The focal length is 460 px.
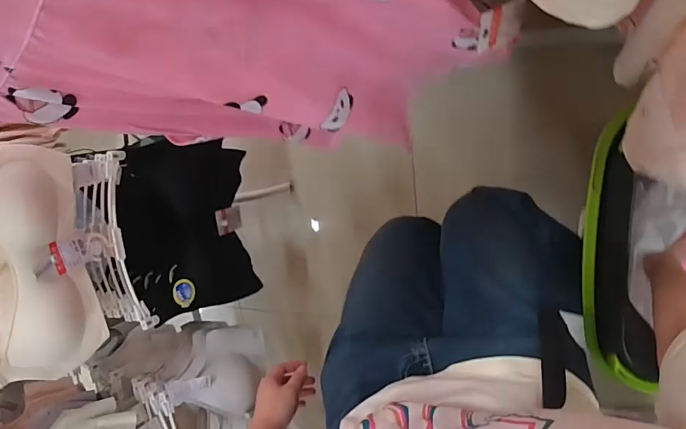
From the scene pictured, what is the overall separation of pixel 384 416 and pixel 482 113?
28.17 inches

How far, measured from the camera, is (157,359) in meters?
0.875

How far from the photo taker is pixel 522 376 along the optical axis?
394mm

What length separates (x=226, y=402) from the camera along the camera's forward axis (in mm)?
800

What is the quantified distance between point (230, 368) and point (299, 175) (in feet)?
1.802

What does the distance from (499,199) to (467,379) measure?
284 millimetres

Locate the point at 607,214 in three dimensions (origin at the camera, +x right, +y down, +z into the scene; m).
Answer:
(0.301, -0.002, 0.462)

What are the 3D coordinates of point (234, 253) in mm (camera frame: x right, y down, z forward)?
(-213, 72, 865)

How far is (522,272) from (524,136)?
454mm

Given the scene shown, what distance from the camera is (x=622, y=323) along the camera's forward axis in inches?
17.78

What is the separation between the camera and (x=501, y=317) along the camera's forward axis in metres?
0.470

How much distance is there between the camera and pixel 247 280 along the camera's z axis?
0.876 meters

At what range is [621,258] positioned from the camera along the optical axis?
1.464 ft

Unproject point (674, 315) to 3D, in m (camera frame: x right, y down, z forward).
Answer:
(0.327, 0.104, 0.361)

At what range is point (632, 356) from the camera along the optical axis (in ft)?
1.526

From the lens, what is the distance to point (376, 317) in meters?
0.551
